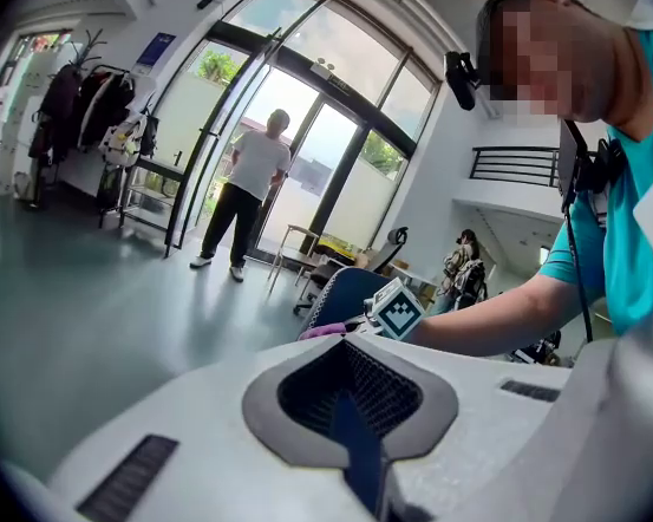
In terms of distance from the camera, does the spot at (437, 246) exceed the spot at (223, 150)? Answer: yes
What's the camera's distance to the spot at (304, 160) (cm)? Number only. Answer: 211
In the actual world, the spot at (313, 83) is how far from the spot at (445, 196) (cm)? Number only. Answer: 283
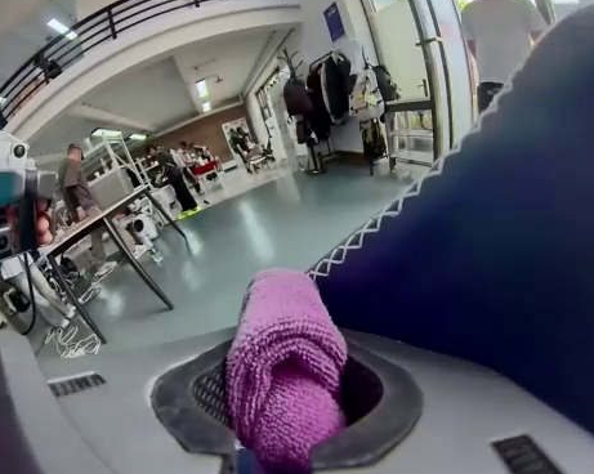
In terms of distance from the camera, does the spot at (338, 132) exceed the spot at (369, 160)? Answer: yes
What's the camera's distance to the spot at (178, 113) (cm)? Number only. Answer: 451
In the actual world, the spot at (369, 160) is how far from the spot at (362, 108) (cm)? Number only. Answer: 62
